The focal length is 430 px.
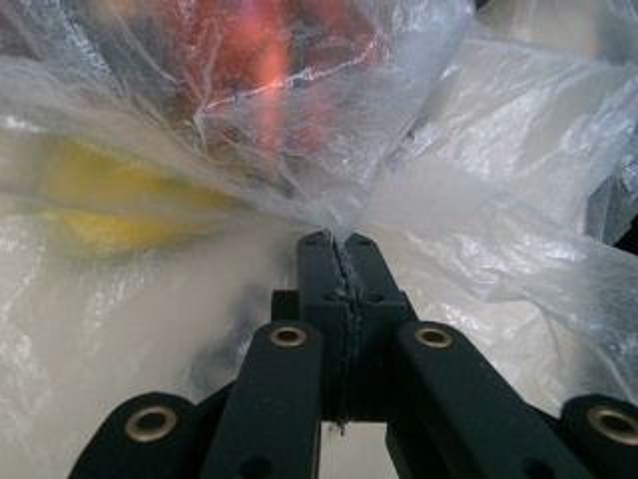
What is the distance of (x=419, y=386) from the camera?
66 millimetres

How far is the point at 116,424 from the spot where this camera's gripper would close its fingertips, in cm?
6.7

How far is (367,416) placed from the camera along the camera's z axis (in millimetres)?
85

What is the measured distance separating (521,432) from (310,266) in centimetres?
5.5

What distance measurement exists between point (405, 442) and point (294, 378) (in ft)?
0.084

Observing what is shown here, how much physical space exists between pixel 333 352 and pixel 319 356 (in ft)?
0.049

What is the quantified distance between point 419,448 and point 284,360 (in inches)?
1.06

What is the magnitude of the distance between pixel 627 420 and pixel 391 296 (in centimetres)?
4.0

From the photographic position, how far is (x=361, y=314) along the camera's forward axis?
84 mm

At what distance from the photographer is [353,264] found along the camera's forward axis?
103 mm

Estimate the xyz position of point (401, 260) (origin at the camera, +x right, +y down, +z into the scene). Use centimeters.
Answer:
(3.2, 0.8, 17.1)

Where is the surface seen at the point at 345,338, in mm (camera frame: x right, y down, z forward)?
(5, 19, 84)

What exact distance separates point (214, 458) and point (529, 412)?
0.041m

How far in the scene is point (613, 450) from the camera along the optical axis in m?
0.056

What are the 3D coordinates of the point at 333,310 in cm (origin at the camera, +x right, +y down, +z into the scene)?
(0.3, 1.3, 8.3)

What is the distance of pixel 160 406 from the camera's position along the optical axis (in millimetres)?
61

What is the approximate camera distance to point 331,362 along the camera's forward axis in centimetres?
8.3

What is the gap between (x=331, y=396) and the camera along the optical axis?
0.084 meters

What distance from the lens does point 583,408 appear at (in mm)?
63
